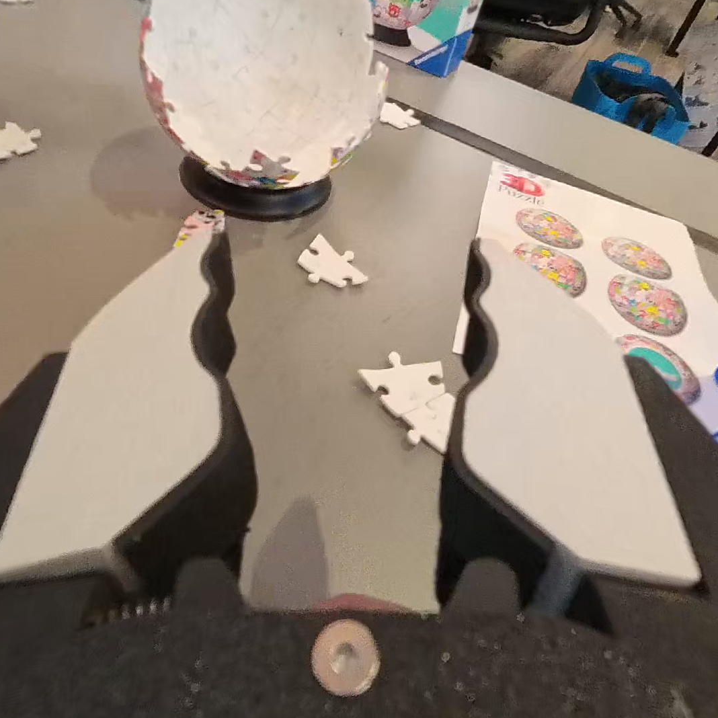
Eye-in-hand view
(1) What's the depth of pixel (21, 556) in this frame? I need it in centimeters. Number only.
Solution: 6.4
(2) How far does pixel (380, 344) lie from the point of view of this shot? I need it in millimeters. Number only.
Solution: 256
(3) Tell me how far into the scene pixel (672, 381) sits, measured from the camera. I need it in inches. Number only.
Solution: 11.1
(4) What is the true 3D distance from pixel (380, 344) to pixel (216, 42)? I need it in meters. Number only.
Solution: 0.195
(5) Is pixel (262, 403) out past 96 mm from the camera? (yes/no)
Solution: yes
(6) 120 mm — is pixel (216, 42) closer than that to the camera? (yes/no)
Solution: no
